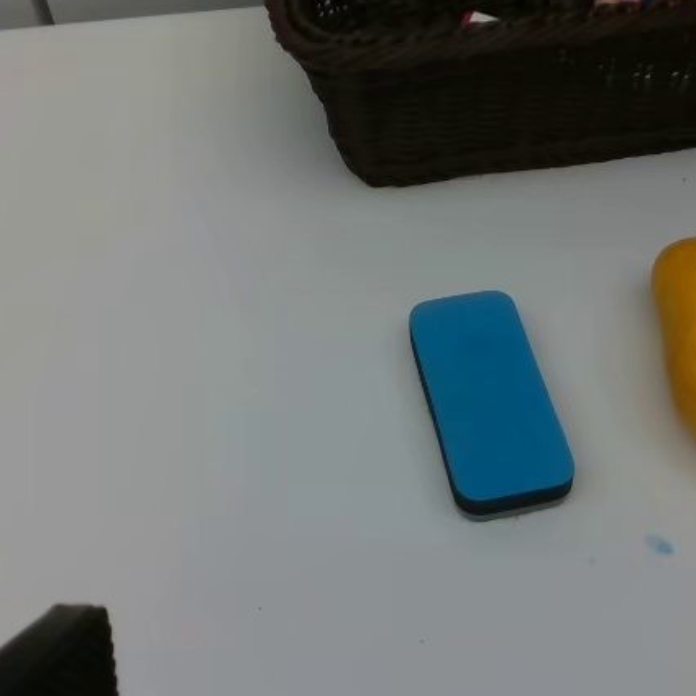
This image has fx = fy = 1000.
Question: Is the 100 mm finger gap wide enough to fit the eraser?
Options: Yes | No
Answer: Yes

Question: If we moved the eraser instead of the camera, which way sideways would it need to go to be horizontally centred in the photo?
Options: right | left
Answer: left

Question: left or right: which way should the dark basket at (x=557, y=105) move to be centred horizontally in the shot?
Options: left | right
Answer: left

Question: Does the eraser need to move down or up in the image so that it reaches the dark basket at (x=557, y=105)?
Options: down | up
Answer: up

